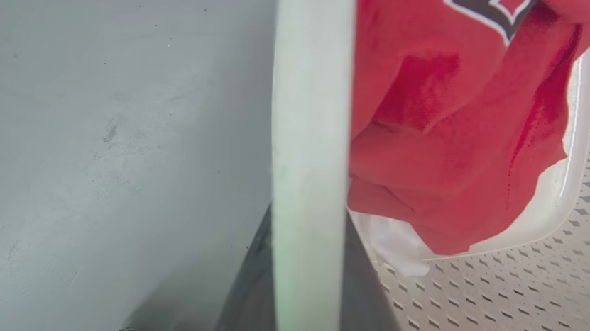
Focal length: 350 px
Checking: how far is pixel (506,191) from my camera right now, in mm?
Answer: 191 millimetres
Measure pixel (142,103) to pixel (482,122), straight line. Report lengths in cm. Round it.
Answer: 35 centimetres
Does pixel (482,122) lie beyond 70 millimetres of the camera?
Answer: Yes
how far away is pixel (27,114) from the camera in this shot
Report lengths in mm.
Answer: 371 millimetres
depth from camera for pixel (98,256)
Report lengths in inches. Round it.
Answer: 16 inches
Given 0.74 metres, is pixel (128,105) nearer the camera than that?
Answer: Yes
